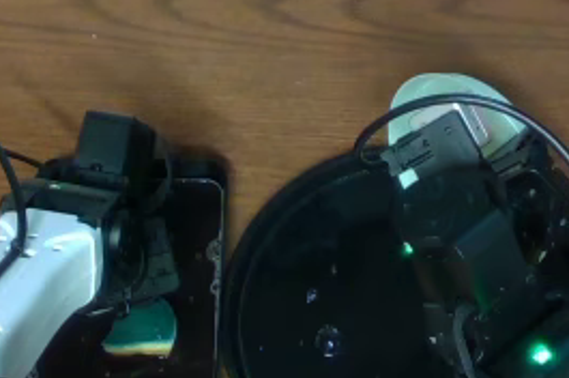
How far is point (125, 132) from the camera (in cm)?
71.3
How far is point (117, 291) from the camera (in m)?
0.776
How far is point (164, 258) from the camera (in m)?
0.825
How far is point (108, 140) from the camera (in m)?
0.712
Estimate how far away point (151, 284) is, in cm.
82.1
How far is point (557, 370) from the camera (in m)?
0.545
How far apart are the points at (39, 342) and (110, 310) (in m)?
0.261
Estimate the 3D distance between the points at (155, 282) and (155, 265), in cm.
1.5
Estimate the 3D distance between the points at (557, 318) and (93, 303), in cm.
40.2
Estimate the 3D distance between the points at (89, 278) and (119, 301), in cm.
19.8
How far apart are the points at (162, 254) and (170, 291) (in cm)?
3.2
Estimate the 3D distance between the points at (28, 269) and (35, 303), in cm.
2.7
